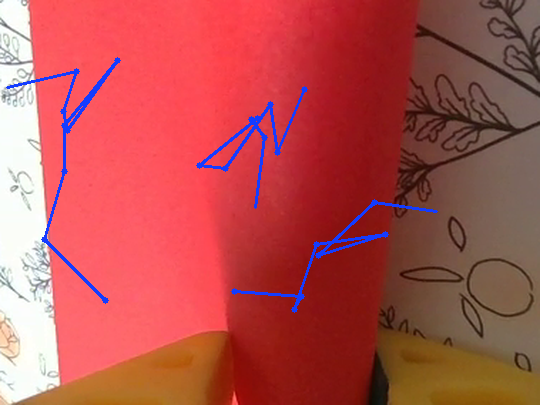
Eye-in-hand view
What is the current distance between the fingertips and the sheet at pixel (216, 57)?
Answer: 5.1 cm
